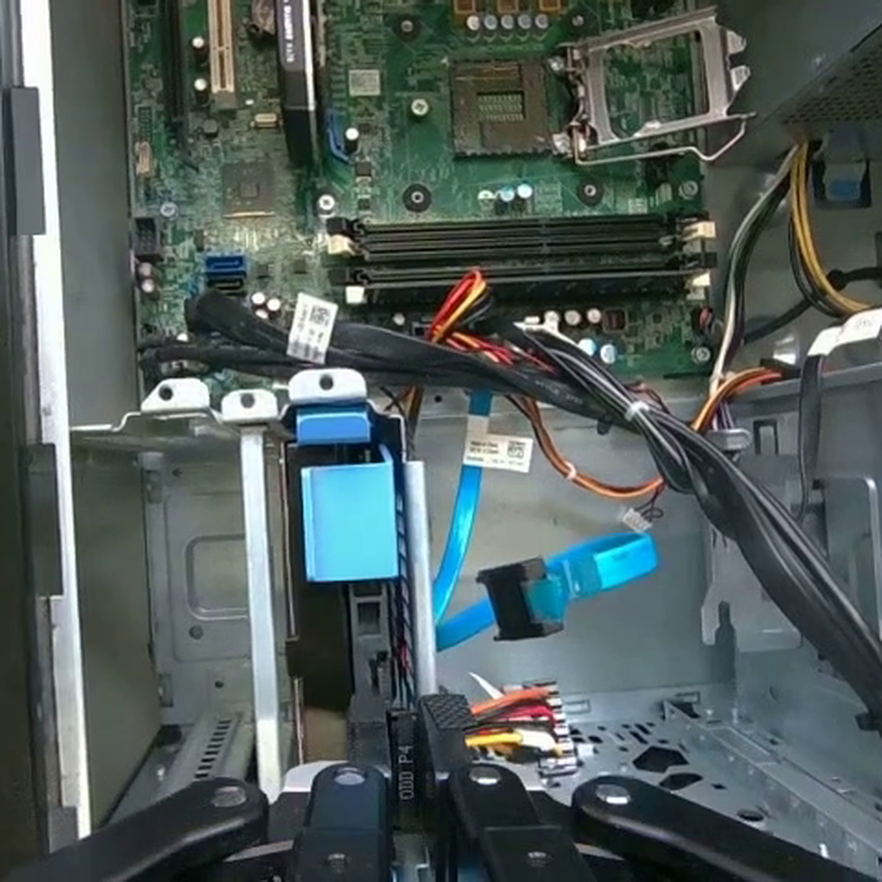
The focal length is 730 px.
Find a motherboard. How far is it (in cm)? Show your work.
Position in the image: (355, 155)
Opposite edges: (131, 188), (701, 188)
Size in the image = 701 − 131 = 570 px
Actual size ≈ 24.4 cm
Depth = focal length × actual size ÷ size in the image = 730 × 24.4 ÷ 570 = 31.2 cm
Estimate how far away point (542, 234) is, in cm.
30.6
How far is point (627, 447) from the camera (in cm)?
32.3
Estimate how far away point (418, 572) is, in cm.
17.6
